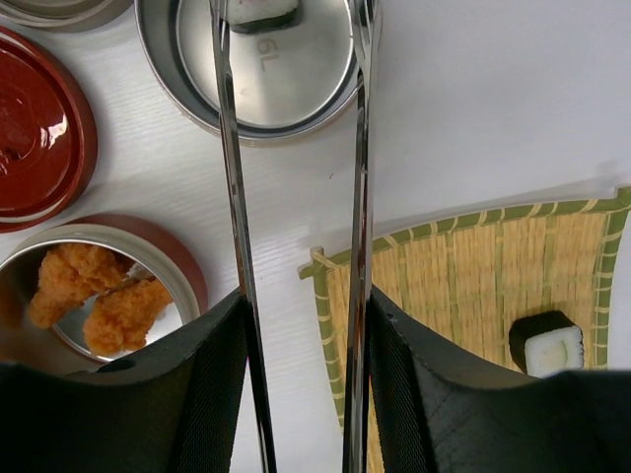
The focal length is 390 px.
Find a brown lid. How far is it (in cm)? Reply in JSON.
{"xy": [46, 120], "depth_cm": 21.9}
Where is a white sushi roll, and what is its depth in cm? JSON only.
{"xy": [544, 340], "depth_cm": 26.2}
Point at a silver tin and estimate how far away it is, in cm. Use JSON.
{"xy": [294, 73], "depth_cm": 22.8}
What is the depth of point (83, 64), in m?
0.22
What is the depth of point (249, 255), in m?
0.26
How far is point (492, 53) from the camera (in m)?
0.23
